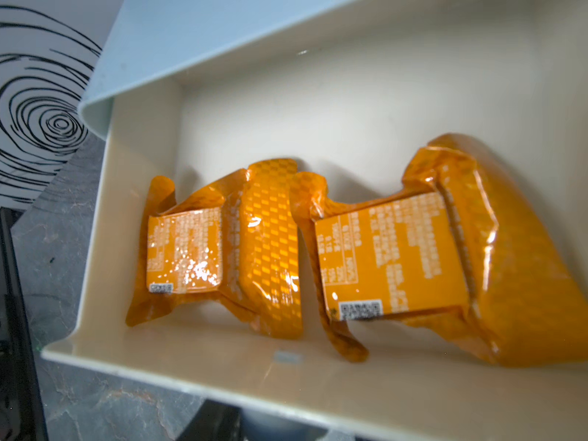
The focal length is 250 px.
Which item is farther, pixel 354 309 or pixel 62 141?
pixel 62 141

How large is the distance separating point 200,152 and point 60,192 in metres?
0.452

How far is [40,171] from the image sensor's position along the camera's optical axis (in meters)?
0.491

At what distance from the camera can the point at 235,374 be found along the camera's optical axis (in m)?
0.068

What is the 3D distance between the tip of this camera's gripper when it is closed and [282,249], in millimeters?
40

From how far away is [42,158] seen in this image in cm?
48.3

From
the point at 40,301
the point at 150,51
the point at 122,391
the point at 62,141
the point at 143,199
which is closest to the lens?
the point at 150,51

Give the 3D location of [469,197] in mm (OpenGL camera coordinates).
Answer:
(52, 6, -71)

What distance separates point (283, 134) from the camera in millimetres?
116

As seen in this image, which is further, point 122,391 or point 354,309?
point 122,391

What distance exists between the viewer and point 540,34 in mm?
80

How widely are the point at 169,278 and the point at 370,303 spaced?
0.084 metres

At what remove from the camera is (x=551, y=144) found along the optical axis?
76 millimetres

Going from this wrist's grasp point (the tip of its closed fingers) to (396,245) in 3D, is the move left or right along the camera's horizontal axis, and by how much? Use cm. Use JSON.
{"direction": "right", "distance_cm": 2.9}

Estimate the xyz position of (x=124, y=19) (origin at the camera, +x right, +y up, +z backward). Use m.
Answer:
(-0.073, 0.081, -0.107)

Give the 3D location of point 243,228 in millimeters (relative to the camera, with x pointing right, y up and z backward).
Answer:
(-21, -3, -104)

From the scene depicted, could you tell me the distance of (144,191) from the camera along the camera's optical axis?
0.118 metres

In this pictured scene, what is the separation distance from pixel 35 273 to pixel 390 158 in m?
0.507

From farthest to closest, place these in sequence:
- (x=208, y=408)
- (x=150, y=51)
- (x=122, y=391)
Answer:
(x=122, y=391) → (x=150, y=51) → (x=208, y=408)

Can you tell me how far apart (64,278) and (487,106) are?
468mm

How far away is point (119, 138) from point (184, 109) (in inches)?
1.70

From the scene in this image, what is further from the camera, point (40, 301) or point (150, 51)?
point (40, 301)

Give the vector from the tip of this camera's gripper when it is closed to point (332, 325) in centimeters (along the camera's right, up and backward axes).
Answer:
(1.0, 1.8, 1.4)

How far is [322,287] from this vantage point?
0.084 m

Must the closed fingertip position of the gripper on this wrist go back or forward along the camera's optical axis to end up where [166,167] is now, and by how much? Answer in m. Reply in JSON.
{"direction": "forward", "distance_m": 0.034}

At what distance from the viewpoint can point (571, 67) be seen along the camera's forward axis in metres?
0.071

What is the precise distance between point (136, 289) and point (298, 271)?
0.240 feet
